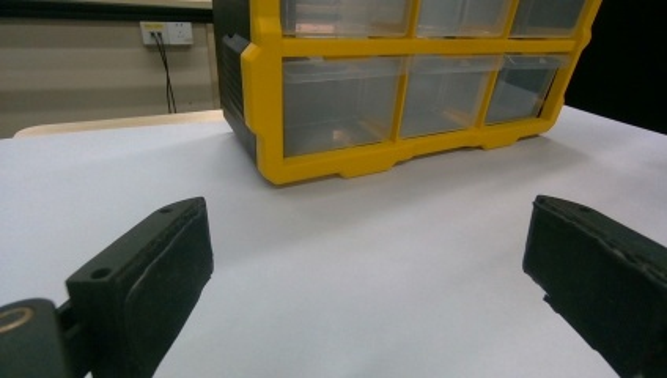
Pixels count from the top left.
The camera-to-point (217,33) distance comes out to 338 millimetres.
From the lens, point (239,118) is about 314 millimetres away.
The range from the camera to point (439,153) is 383 millimetres.
